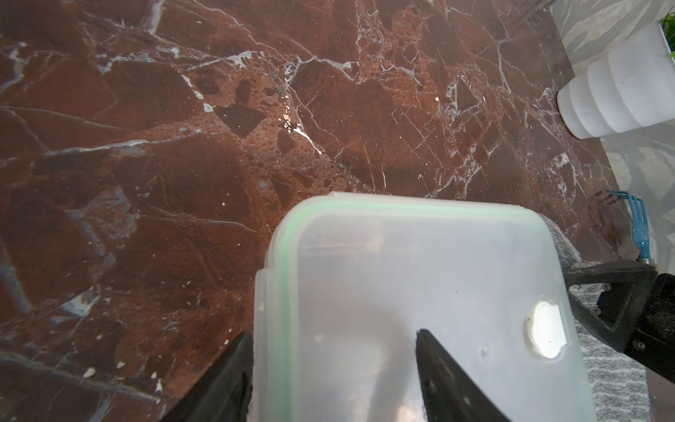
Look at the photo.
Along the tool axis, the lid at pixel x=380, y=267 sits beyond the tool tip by 2 cm.
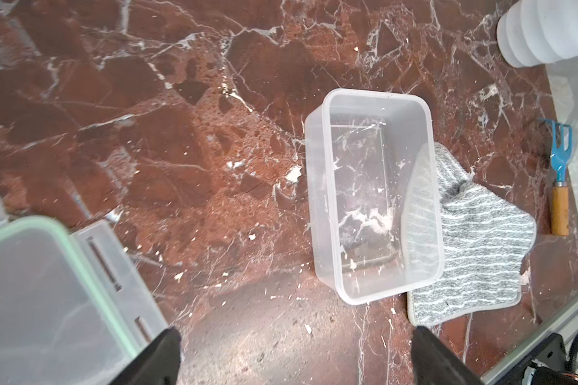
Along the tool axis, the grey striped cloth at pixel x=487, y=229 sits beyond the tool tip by 26 cm.
